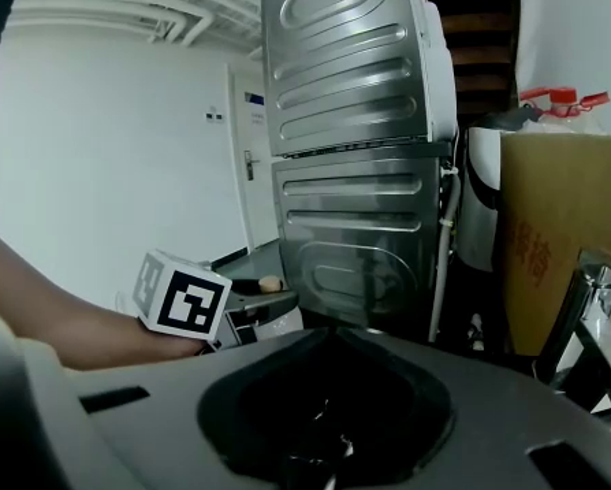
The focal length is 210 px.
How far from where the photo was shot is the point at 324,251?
63.7cm

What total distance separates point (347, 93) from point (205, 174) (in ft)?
5.858

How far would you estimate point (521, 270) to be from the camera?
311 mm

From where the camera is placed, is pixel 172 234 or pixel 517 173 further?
pixel 172 234

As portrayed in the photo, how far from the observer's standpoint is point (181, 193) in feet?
5.544

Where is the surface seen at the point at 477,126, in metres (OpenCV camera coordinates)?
(0.894, -0.613, 0.758)

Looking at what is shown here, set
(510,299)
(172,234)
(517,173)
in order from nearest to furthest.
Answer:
(517,173) → (510,299) → (172,234)

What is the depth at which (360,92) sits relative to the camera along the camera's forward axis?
407 millimetres

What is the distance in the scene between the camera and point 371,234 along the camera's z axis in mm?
527

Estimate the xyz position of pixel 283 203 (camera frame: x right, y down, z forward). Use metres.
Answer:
(-0.073, -0.135, 0.666)

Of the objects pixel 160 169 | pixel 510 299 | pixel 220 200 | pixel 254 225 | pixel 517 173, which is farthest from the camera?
pixel 254 225

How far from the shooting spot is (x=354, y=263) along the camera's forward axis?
0.588m

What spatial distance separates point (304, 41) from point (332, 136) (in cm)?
30.1

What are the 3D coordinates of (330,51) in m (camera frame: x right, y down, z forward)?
(0.049, -0.498, 0.402)

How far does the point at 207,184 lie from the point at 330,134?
5.666 feet

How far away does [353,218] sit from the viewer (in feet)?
1.779

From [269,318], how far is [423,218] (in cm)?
39.5

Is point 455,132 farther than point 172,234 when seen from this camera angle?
No

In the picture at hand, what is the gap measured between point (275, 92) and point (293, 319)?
2.043ft

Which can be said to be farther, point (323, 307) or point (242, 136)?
point (242, 136)

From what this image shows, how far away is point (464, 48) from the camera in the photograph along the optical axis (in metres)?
0.880

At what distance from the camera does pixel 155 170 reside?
147.7cm

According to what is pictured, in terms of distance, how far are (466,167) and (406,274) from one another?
895mm
